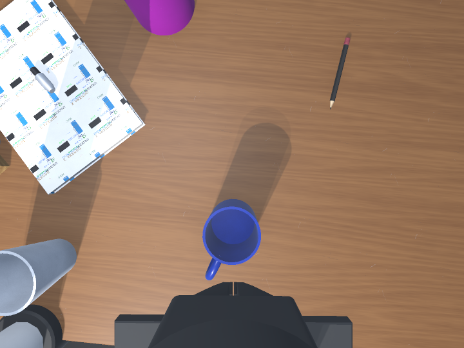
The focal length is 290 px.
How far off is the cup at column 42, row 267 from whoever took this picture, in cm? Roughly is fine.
33
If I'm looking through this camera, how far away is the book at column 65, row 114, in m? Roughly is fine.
0.40
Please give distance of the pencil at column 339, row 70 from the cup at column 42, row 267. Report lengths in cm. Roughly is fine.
45
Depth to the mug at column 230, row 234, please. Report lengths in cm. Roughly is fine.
41
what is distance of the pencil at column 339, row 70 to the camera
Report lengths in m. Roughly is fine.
0.40
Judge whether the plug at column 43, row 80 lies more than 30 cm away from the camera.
Yes
